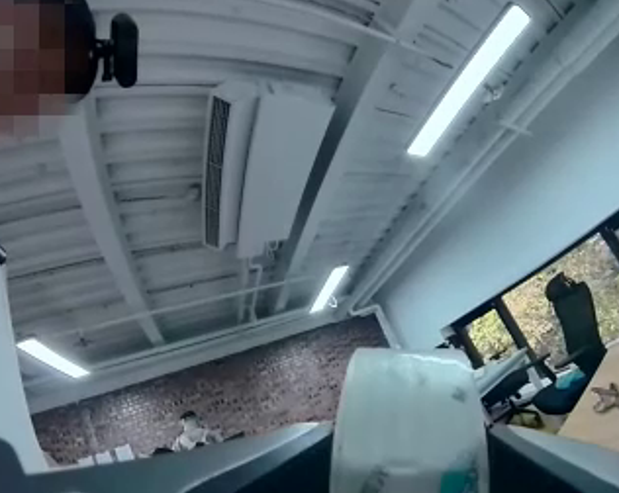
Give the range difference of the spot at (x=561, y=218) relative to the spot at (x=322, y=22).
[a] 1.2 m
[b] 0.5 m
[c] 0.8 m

b

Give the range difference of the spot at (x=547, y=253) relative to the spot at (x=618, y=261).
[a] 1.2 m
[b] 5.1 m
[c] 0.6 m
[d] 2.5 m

c

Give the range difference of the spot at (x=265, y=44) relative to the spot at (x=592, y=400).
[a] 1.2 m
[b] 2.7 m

a

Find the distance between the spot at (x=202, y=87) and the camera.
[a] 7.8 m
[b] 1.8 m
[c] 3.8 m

b

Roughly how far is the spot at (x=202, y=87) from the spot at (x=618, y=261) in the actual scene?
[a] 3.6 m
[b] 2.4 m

a

